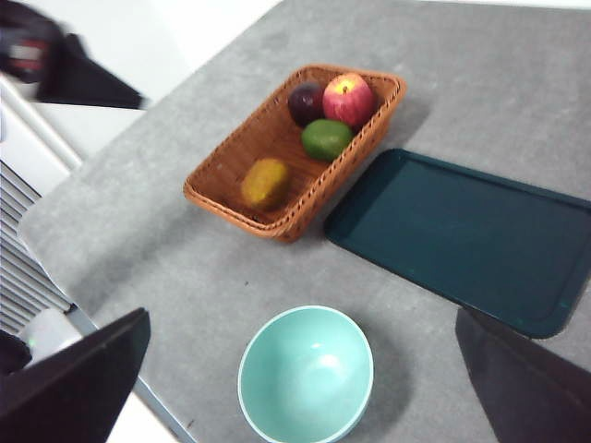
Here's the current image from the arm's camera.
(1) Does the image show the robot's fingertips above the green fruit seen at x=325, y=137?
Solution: No
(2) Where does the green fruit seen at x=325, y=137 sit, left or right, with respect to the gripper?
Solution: Right
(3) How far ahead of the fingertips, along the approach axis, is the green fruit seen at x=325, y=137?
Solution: Roughly 42.9 cm
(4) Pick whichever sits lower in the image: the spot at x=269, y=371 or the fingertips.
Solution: The spot at x=269, y=371
